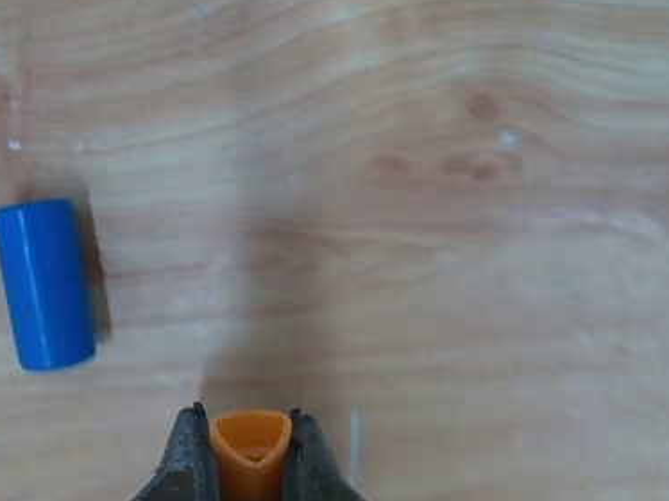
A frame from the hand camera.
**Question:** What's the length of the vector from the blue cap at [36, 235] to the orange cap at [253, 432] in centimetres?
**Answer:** 5.3 centimetres

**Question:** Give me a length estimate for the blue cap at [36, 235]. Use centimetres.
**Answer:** 3.1 centimetres

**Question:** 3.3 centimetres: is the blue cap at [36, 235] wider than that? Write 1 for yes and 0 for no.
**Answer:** 0

